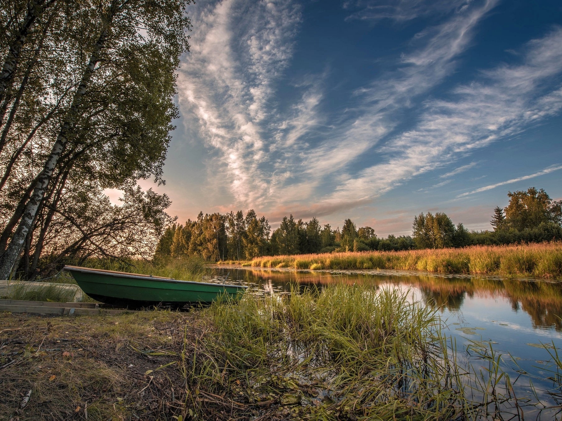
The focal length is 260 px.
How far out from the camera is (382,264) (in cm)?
2132

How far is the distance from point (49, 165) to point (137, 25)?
5337 mm

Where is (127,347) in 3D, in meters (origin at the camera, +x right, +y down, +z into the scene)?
(-1.80, 1.60, 2.96)

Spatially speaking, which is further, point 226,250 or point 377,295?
point 226,250

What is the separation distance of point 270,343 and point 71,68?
973 centimetres

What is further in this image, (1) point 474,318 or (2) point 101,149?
(2) point 101,149

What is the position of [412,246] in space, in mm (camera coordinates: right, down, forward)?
(23979, 6715, 49316)

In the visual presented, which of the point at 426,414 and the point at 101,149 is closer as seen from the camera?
the point at 426,414

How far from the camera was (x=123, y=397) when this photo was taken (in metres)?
2.09

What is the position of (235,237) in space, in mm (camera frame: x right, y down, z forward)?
(-9330, 5574, 52162)

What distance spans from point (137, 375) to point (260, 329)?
1887 mm

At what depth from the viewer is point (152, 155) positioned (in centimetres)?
873

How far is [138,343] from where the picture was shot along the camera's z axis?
3134 mm

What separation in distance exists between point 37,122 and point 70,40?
118 inches

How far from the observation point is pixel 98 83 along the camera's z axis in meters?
8.16

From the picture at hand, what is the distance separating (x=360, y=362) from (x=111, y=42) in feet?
35.5

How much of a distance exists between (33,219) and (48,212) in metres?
2.82

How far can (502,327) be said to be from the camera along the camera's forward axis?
5.08 meters

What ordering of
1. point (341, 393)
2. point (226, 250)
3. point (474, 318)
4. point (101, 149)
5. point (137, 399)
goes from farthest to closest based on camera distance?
point (226, 250) → point (101, 149) → point (474, 318) → point (341, 393) → point (137, 399)

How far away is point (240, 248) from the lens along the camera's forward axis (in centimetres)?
5249

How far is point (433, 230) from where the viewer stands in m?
44.2

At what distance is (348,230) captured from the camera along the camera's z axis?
5904 centimetres

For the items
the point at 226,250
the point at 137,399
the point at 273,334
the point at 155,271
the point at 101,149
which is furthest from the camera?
the point at 226,250
